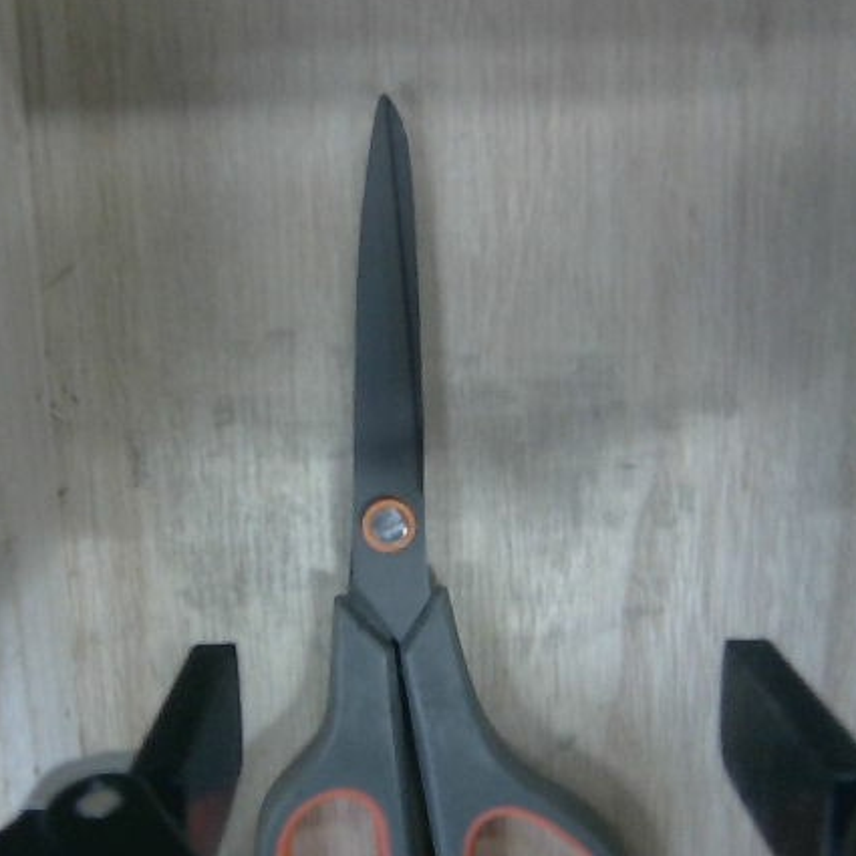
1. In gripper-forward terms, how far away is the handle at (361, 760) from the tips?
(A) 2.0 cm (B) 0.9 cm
(A) 2.0 cm
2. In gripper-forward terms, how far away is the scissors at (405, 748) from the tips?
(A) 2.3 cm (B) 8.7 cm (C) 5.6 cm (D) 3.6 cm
(A) 2.3 cm
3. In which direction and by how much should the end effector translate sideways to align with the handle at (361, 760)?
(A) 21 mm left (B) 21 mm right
(A) 21 mm left
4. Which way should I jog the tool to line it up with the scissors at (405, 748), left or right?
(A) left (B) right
(A) left
